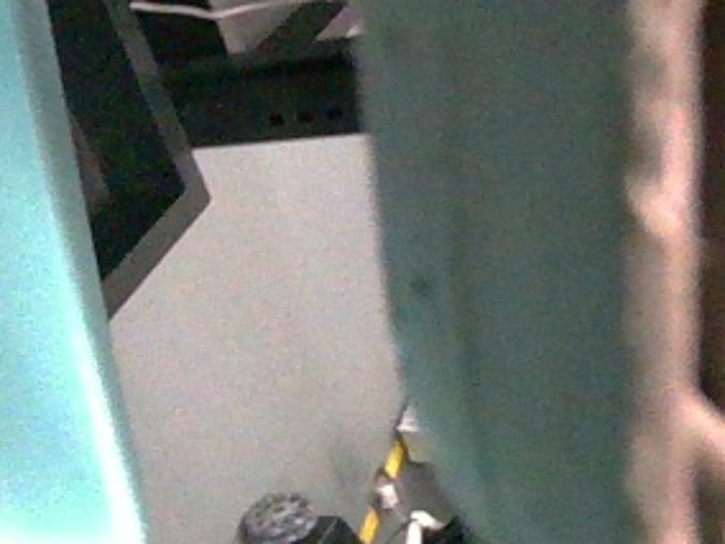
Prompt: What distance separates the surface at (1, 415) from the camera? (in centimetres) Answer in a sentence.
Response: That's 23.7 centimeters.

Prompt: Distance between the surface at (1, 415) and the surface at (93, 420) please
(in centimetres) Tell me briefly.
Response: Best guess: 2.0 centimeters.

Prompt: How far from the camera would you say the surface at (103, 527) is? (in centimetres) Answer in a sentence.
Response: The camera is 24.4 centimeters from the surface at (103, 527).

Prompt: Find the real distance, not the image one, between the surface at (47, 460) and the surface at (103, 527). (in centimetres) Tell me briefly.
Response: approx 2.0 centimeters

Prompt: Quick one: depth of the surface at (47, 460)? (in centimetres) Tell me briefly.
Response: 24.0 centimeters, roughly.

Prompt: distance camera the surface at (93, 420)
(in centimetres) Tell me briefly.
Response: Estimated at 23.5 centimeters.

